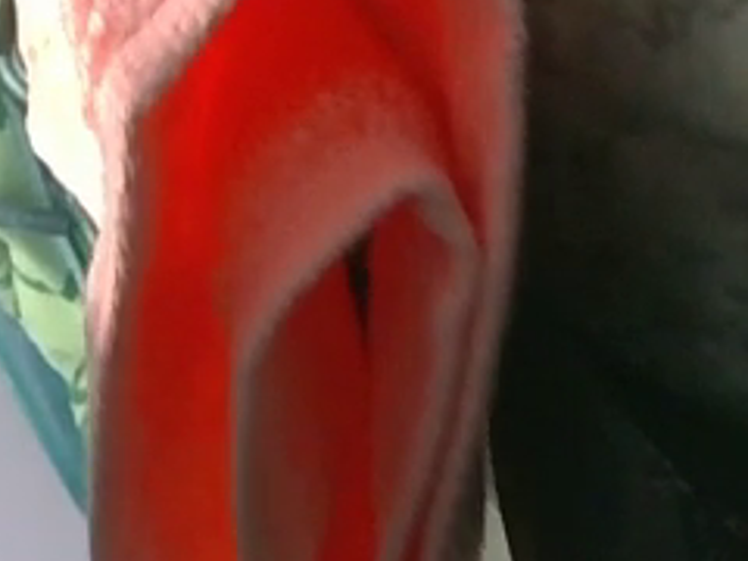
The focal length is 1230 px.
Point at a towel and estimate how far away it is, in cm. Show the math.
Pixel: (275, 29)
Opposite edges: (87, 283), (515, 197)
Span in pixels = sqrt((515 - 87)^2 + (283 - 197)^2) = 437 px
Physical span: about 3.5 cm
Distance from the camera = focal length * physical span / span in pixels = 1230 * 3.5 / 437 = 9.9 cm
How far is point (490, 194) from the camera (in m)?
0.098
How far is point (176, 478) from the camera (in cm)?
10.5
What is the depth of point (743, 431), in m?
0.101
